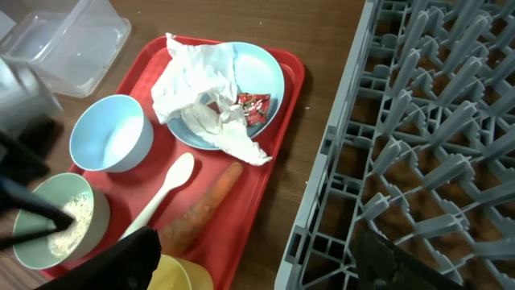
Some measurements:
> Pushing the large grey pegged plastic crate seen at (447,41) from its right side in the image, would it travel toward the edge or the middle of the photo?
the middle
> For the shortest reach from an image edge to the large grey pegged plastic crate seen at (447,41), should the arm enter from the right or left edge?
right
